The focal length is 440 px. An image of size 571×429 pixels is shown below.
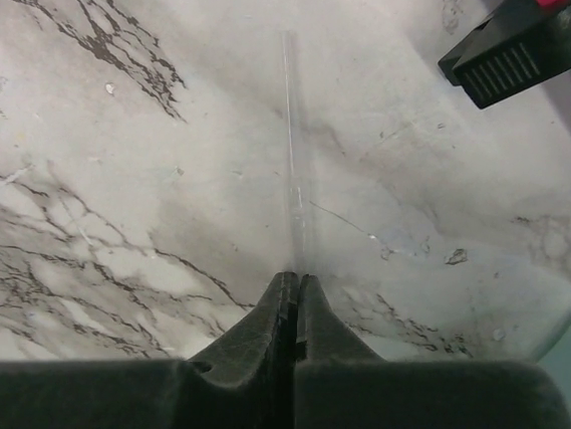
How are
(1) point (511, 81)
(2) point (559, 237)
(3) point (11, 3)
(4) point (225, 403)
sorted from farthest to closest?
(2) point (559, 237), (3) point (11, 3), (1) point (511, 81), (4) point (225, 403)

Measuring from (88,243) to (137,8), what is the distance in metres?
0.07

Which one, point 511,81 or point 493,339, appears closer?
point 511,81

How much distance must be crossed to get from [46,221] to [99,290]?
2.9 cm

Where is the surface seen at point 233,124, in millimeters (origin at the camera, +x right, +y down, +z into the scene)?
(-15, -26, 130)

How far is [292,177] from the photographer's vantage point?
136 millimetres

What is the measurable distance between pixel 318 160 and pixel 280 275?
38mm

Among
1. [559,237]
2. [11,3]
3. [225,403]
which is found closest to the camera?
[225,403]

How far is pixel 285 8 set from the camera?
0.384 feet

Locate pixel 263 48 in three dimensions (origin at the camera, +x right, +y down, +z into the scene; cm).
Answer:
(-0.6, -4.5, 12.1)

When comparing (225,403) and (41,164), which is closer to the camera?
(225,403)

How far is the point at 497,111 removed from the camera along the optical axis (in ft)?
0.42

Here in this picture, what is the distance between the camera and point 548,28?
85 millimetres

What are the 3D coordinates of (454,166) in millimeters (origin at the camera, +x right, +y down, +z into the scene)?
(53, -15, 134)

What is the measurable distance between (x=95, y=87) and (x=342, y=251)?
3.52 inches

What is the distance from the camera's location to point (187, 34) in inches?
4.74

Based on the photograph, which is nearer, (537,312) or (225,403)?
(225,403)

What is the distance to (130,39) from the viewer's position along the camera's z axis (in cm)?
12.1

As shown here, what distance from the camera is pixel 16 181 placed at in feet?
0.46

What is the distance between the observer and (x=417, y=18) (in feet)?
0.38

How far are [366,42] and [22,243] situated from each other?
126mm

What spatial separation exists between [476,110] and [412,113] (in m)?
0.02

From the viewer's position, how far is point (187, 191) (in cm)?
13.9
